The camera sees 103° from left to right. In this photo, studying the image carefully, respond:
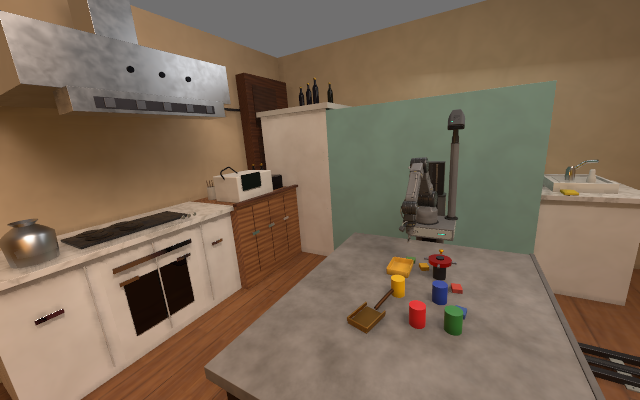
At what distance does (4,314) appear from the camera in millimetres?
1317

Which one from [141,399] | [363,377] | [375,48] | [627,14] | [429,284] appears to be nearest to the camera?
[363,377]

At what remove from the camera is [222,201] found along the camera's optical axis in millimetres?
2710

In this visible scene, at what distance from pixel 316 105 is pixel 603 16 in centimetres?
269.5

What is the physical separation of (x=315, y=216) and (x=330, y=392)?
255.0 centimetres

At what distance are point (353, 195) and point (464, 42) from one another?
2069mm

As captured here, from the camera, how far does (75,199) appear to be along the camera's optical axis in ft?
6.712

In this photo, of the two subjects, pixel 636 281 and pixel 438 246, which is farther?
pixel 636 281

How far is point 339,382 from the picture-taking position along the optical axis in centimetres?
76.8

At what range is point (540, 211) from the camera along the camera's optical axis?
220.4 centimetres

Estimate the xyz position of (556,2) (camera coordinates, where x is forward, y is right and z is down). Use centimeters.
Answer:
(241.7, 222.1, -185.5)

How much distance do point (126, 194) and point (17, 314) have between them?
120.2 centimetres

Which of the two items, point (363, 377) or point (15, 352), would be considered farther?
point (15, 352)

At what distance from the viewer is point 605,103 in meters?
2.413

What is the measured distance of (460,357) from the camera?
0.824 metres

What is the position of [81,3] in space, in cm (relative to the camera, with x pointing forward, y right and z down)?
(166.0, -153.8, -126.7)

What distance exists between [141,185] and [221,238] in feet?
3.025

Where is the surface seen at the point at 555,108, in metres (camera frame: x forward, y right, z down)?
(2.590, 2.370, -0.921)

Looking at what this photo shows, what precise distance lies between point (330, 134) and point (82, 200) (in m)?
2.319

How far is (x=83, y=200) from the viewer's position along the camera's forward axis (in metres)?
2.089

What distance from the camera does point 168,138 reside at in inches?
104.20

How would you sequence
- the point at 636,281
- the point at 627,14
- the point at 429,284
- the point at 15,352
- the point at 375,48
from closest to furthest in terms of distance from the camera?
the point at 429,284 < the point at 15,352 < the point at 627,14 < the point at 636,281 < the point at 375,48

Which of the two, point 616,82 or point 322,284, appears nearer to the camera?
point 322,284
